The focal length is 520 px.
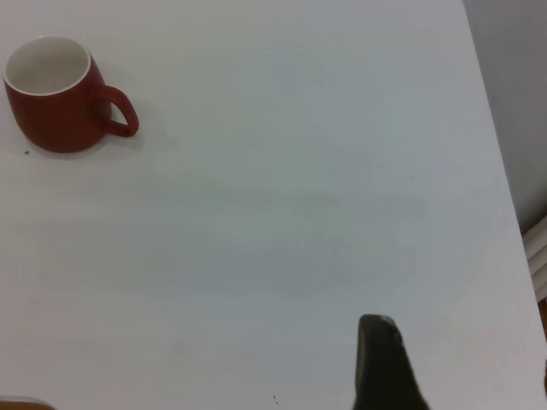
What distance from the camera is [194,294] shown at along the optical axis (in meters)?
0.48

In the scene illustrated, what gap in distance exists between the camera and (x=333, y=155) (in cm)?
57.1

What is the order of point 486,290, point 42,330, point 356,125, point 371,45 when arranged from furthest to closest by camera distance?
point 371,45 > point 356,125 > point 486,290 > point 42,330

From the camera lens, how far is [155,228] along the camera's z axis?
512 millimetres

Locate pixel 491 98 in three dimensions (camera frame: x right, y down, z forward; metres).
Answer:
(0.375, -0.186, 0.881)

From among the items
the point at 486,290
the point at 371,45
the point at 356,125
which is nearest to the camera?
the point at 486,290

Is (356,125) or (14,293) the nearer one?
(14,293)

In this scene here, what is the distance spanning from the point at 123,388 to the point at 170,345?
5.0cm

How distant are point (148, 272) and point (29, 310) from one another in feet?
0.35

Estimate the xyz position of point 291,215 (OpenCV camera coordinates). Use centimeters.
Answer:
(2.3, 0.6, 52.9)

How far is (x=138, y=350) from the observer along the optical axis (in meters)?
0.45

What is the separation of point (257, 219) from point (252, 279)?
65mm

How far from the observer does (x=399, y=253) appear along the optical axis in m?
0.52

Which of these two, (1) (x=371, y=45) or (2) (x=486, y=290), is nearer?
(2) (x=486, y=290)

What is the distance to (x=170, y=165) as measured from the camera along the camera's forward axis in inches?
21.63

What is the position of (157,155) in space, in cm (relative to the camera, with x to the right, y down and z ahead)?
(-11.8, -5.7, 55.4)

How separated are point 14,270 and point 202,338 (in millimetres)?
184

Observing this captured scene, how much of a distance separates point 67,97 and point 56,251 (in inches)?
5.64

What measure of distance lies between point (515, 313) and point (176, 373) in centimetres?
31.6

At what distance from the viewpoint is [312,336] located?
0.47m

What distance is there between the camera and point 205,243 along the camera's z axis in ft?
1.66

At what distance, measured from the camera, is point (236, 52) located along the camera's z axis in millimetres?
638

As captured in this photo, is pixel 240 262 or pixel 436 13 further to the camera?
pixel 436 13
